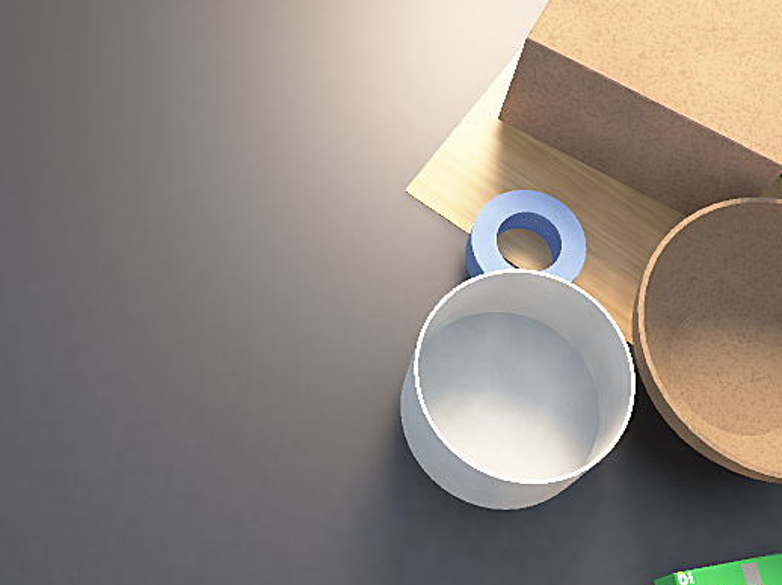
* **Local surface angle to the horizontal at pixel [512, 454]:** 0 deg
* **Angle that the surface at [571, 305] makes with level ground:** 90 deg
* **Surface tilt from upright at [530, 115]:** 0 deg
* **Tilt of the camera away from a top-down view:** 22 deg
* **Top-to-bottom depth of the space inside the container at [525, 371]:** 4.8 centimetres
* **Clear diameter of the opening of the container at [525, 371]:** 9.1 centimetres
